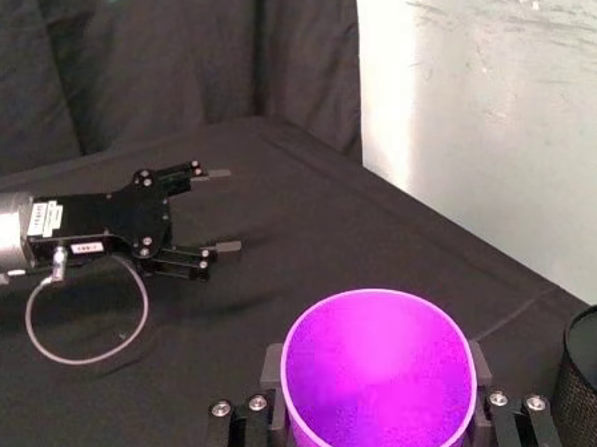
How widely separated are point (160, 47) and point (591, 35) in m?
0.607

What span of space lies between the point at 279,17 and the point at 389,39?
256 mm

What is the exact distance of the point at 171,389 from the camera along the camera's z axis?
41.5 cm

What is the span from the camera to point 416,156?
1.075 meters

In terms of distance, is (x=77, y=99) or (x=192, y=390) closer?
(x=192, y=390)

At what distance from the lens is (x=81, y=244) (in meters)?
0.395

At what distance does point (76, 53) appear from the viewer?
29.30 inches

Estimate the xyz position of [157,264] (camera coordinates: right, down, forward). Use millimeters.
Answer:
(-102, 29, 393)

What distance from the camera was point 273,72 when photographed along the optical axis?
923 mm

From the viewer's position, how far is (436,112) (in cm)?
97.0

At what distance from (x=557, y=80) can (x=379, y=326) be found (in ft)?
2.238

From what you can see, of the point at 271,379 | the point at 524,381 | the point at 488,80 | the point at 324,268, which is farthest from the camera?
the point at 488,80

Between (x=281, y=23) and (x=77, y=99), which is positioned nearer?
(x=77, y=99)

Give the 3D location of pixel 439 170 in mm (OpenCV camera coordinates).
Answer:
(279, -105, 1020)

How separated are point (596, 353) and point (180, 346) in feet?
1.032

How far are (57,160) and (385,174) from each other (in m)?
0.696

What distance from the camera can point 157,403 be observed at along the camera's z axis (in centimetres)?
40.4

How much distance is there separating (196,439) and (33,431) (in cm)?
11.8

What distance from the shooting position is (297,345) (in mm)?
159

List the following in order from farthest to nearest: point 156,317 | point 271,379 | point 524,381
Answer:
point 156,317 → point 524,381 → point 271,379

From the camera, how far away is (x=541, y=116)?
751 mm

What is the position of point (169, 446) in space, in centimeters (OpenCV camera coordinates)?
(-8.7, 15.2, 37.3)

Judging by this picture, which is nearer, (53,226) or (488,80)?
(53,226)
